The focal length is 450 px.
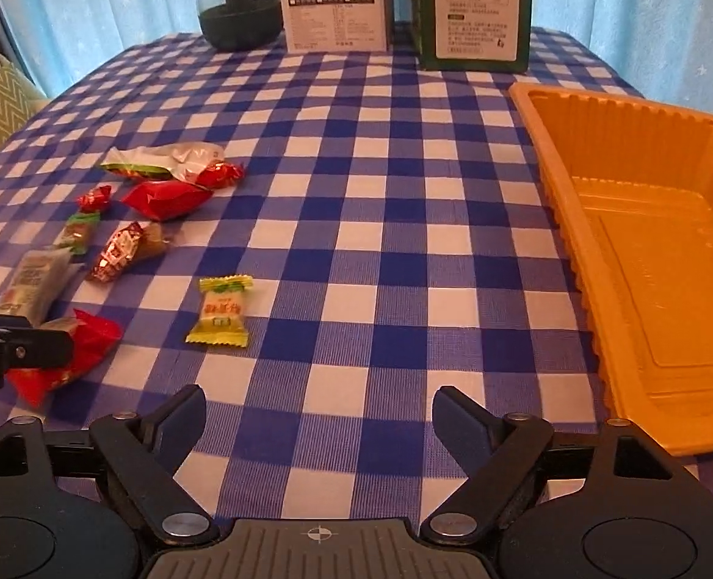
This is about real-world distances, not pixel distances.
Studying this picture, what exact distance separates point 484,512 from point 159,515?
0.048m

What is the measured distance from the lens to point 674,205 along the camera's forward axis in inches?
11.59

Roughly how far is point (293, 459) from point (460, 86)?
0.389m

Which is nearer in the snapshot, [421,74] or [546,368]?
[546,368]

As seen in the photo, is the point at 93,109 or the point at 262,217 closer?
the point at 262,217

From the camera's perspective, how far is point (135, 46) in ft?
2.271

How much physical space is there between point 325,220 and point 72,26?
1240mm

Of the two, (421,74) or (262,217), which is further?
(421,74)

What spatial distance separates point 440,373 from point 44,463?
180 millimetres

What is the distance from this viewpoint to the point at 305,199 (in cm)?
31.3

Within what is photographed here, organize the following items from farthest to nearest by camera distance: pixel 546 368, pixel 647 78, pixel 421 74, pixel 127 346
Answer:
pixel 647 78, pixel 421 74, pixel 127 346, pixel 546 368

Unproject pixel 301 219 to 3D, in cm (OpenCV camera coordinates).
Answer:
(-3.6, -4.6, 29.9)

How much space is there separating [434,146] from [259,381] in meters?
0.239

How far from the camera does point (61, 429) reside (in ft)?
0.638

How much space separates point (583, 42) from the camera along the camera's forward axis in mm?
644

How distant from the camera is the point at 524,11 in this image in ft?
1.334

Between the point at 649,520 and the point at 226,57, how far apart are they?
65.3 centimetres

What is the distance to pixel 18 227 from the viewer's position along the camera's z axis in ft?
1.039

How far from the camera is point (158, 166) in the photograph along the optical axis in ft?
1.057

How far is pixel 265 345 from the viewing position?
23.0 cm

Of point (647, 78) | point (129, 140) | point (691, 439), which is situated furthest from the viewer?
point (647, 78)

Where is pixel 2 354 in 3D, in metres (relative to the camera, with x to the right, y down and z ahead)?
(-0.134, 0.026, 0.135)

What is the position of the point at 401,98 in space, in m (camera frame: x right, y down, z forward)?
(0.046, -0.183, 0.413)
